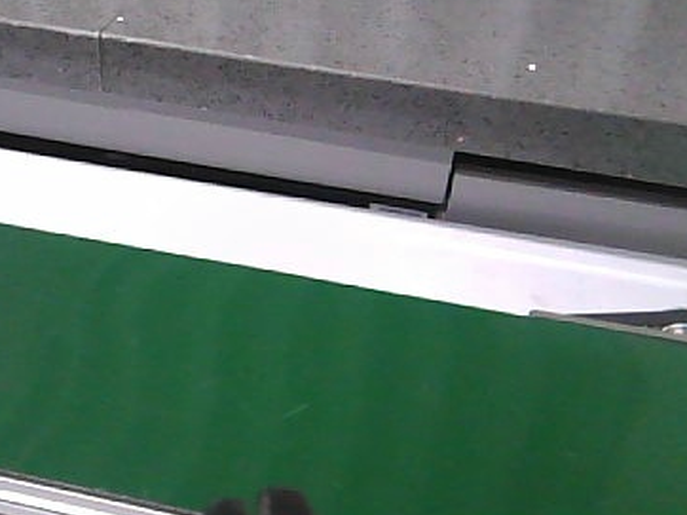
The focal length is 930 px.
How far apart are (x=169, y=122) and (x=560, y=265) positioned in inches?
10.54

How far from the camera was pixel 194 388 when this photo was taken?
0.365 m

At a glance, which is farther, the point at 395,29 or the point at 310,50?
the point at 395,29

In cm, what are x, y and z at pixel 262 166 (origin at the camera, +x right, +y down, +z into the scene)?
(-5.5, -6.1, 63.3)

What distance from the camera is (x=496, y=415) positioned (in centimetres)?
37.2

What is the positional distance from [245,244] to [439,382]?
0.229 meters

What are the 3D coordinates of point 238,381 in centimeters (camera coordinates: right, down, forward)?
(-4.2, 5.0, 37.2)

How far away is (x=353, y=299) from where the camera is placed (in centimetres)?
42.4

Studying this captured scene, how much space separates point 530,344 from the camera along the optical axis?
41.1 cm

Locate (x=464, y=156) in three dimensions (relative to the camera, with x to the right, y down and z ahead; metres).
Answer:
(0.077, -0.064, 0.618)

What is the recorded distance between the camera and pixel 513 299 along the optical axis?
56.4 centimetres

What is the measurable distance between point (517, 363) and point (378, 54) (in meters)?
0.268

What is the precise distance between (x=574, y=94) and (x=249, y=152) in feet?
0.673

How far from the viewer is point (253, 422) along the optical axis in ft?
1.162

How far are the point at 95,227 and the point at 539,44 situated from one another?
0.312m

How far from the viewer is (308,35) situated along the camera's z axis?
0.616m

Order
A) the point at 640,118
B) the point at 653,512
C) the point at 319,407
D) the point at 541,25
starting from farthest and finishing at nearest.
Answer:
the point at 541,25
the point at 640,118
the point at 319,407
the point at 653,512

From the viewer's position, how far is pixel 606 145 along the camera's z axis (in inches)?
22.45

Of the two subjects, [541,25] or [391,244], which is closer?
[391,244]

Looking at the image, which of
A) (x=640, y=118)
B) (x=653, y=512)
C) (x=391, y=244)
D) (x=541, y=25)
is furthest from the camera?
(x=541, y=25)

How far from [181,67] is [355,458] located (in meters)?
0.324

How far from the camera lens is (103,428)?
0.342 m
